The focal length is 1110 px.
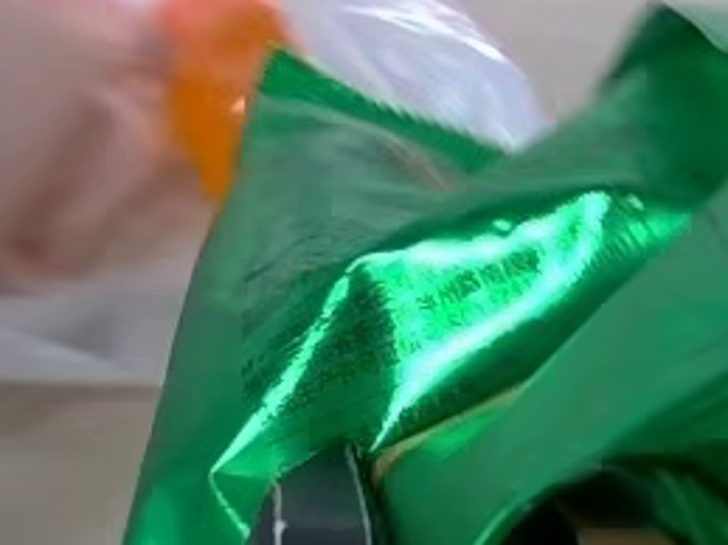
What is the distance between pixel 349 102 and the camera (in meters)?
0.18

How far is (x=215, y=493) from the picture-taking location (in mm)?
102

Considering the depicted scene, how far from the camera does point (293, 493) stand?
82 millimetres

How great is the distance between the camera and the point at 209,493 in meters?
0.10

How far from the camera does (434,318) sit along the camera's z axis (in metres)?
0.10

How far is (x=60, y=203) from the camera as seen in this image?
10.98 inches

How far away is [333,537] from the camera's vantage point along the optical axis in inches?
2.89

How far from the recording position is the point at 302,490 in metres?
0.08
